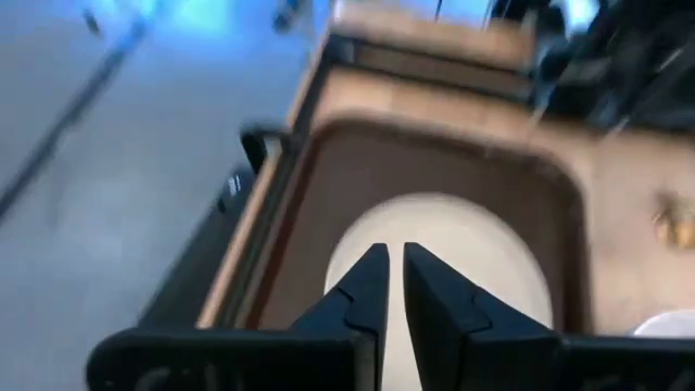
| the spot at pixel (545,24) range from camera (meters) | 0.545 |
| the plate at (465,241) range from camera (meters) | 0.410 |
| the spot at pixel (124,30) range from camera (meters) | 1.732 |
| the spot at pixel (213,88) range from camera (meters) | 1.585 |
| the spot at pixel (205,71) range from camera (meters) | 1.628 |
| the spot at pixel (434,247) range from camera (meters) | 0.405 |
